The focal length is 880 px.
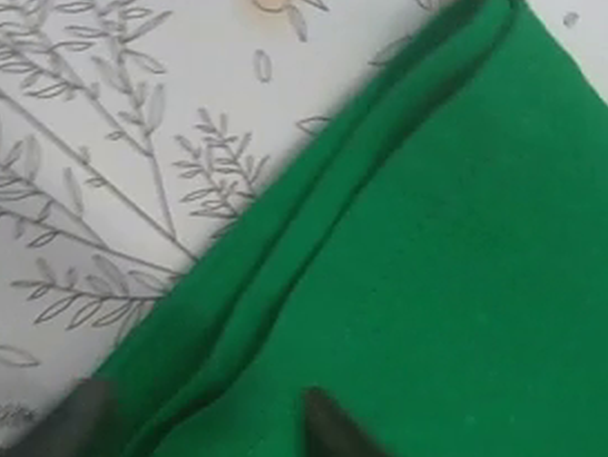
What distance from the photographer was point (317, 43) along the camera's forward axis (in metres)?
0.18

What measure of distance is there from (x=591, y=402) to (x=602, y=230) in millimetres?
39

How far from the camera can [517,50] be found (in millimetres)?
186

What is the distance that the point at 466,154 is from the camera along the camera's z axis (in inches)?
7.33

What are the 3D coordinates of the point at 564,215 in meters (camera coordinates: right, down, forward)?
(0.055, -0.002, 0.195)

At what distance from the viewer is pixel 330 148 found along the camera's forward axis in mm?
179

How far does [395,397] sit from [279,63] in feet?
0.24

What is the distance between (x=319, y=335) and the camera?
7.04 inches

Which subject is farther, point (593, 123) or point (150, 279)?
point (593, 123)

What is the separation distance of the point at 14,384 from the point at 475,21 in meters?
0.12

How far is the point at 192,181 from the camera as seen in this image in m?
0.17

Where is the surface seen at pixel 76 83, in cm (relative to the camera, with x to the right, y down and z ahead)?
(-4.3, -2.7, 16.3)

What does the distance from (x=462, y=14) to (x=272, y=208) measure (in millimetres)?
55

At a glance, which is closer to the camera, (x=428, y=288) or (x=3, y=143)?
(x=3, y=143)

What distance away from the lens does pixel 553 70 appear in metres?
0.19

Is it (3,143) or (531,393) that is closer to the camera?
(3,143)

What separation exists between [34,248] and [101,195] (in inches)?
0.64

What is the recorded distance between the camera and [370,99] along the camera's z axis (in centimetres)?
18.1

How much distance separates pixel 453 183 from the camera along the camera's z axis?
0.611ft

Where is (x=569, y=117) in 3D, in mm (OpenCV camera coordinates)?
(55, -23, 192)

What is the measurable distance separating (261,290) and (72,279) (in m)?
0.04
